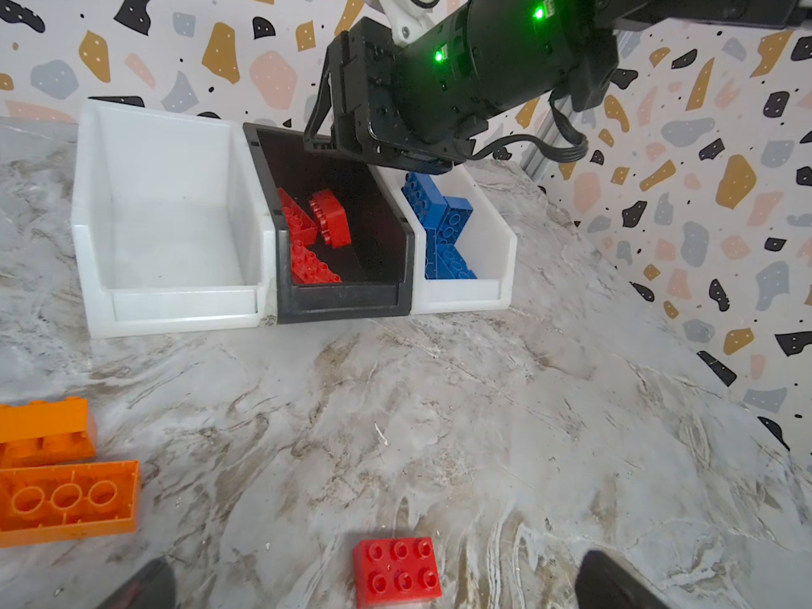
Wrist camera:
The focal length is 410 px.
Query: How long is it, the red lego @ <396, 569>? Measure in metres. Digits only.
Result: 0.051
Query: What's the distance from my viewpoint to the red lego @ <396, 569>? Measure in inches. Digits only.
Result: 9.6
